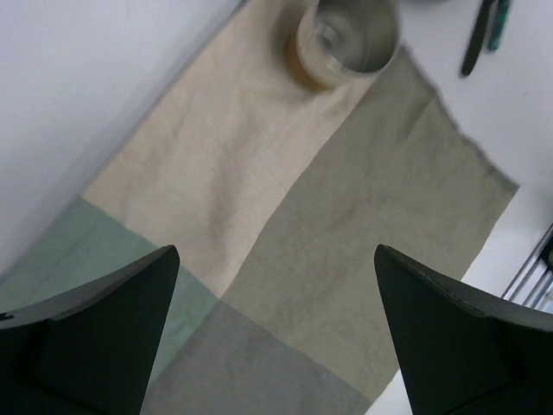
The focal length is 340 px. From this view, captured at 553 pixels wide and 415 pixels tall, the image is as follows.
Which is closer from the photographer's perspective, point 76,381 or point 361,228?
point 76,381

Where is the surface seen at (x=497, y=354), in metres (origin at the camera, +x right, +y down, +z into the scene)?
(0.043, 0.028, 0.066)

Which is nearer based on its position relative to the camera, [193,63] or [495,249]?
[193,63]

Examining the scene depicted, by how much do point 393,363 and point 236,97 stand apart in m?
0.365

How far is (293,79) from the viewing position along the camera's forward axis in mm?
321

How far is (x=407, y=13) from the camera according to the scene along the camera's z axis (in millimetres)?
365

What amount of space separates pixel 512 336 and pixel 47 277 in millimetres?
323

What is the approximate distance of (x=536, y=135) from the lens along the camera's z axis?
0.456 metres

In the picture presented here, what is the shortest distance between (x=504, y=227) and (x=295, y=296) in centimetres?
31.6

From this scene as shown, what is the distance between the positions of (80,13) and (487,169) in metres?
0.470

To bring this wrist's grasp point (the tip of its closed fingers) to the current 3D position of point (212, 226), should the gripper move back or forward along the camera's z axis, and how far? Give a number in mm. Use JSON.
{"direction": "forward", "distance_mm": 170}

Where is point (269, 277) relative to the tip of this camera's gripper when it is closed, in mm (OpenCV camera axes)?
(-8, 48, 197)

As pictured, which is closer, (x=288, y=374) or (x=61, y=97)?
(x=61, y=97)

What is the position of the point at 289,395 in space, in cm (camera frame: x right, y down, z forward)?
(1.2, 20.4, 37.6)

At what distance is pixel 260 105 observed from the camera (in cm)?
31.7

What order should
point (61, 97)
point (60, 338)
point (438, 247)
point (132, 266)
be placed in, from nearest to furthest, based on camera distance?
point (60, 338) → point (132, 266) → point (61, 97) → point (438, 247)

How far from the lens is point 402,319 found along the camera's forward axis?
11.7 centimetres

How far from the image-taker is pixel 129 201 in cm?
29.1

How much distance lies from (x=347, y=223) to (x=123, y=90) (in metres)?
0.252

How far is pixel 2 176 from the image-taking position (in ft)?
0.876

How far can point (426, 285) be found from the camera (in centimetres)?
9.8

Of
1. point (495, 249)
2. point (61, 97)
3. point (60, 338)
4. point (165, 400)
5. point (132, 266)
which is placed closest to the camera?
point (60, 338)

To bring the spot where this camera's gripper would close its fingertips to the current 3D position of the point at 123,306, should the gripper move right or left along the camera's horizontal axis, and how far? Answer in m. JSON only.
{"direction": "left", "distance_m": 0.043}

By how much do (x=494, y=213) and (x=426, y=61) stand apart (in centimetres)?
21.9

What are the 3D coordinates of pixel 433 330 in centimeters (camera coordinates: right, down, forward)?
(4.3, 3.3, 9.3)

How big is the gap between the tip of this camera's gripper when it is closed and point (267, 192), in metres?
0.187

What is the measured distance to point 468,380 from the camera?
7.6cm
